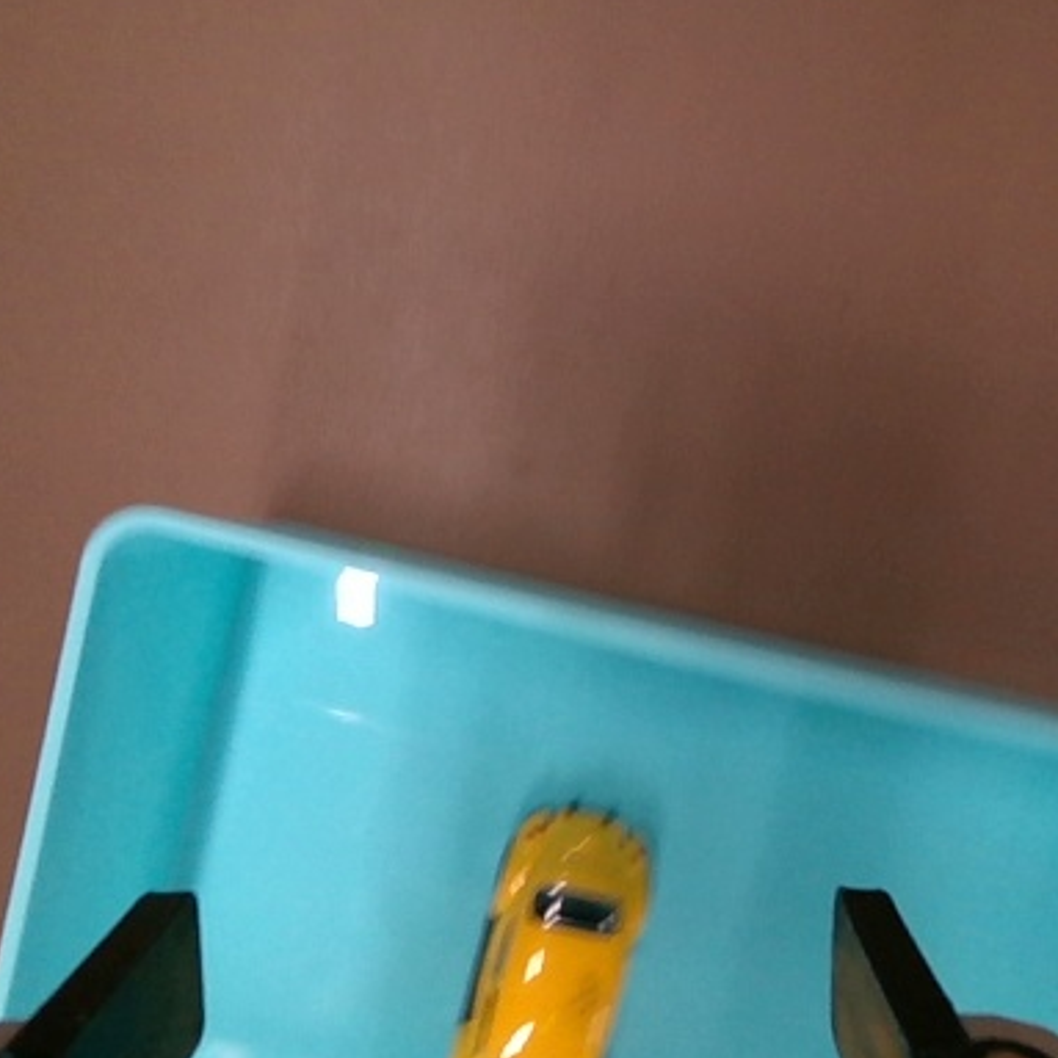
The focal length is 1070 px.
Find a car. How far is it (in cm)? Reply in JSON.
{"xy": [553, 1006], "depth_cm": 30.5}
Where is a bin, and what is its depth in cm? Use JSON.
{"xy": [53, 772], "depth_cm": 23.8}
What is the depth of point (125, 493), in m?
0.333
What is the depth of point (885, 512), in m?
0.343
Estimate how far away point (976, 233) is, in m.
0.339
